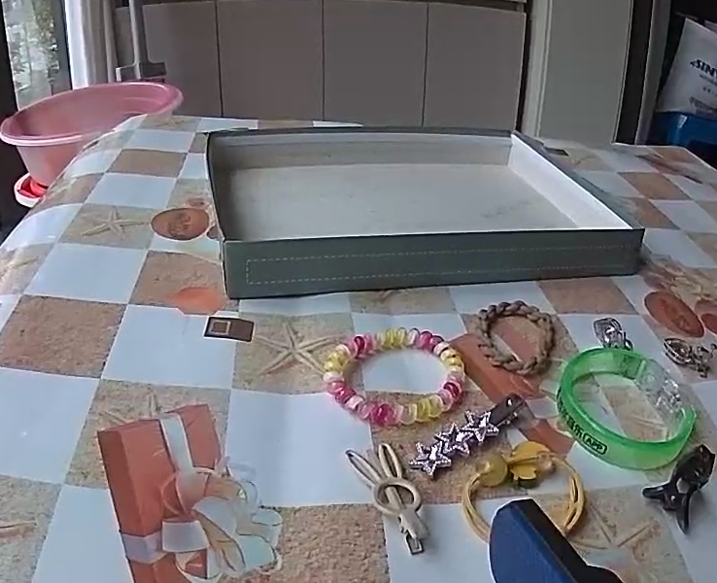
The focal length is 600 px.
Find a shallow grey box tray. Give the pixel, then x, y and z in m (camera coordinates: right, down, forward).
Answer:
(435, 260), at (0.046, -0.018, 0.356)

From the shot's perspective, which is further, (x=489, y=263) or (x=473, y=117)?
(x=473, y=117)

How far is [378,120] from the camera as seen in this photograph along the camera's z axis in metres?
1.70

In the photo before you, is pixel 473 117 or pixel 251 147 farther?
pixel 473 117

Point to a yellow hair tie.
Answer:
[523, 487]

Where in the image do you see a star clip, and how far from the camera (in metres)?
[464,430], 0.252 metres

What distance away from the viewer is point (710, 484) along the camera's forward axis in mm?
241

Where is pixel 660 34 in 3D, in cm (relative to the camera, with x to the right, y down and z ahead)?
(89.8, -72.9, 145.8)

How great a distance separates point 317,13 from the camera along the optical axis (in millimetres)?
1511

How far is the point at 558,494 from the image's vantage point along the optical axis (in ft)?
0.76

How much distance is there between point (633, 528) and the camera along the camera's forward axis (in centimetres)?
21.9

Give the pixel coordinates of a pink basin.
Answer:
(90,126)

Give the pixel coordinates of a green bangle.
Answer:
(625, 409)

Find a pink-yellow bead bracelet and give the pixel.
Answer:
(393, 377)

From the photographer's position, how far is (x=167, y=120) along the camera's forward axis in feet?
2.04

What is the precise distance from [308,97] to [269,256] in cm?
142.5

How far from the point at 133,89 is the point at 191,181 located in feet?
3.04

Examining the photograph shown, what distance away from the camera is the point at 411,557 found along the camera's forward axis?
0.20 metres

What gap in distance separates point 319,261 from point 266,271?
3.0 centimetres

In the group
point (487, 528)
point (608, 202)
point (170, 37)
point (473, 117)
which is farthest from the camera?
point (473, 117)

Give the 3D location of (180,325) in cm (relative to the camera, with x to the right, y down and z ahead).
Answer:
(-9.4, 1.8, 30.8)

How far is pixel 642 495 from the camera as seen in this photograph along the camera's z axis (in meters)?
0.23

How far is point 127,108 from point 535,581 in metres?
1.38
